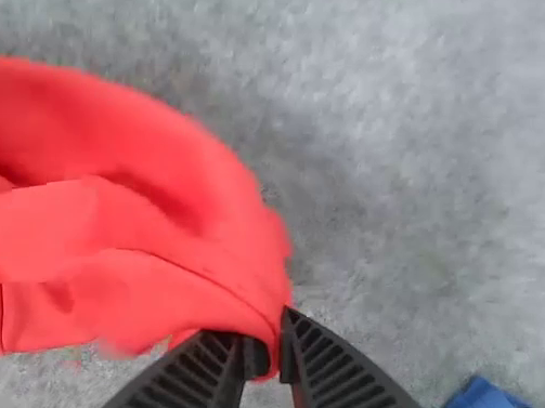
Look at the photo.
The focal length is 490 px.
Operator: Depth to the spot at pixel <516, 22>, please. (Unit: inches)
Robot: About 11.6 in
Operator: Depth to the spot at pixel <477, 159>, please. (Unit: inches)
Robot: About 11.4 in
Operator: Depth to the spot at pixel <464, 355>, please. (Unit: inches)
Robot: About 11.4 in
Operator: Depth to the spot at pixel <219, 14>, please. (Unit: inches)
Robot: About 9.9 in
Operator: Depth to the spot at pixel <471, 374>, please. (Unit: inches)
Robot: About 11.4 in
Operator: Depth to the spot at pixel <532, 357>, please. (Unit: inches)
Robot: About 11.9 in
